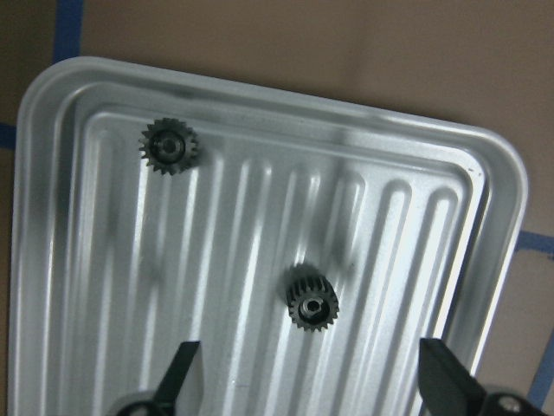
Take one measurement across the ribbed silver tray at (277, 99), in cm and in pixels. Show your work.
Actual size ≈ 20.4 cm
Edges: (13, 236), (517, 236)
Apparent size = 517 − 13 = 504 px
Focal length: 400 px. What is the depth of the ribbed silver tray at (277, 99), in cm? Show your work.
Distance = focal length × actual size ÷ apparent size = 400 × 20.4 ÷ 504 = 16.2 cm
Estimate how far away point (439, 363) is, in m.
0.13
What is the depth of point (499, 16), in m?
0.16
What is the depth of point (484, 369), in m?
0.20
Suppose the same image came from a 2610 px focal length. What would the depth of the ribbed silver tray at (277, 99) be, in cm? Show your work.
Distance = focal length × actual size ÷ apparent size = 2610 × 20.4 ÷ 504 = 105.6 cm
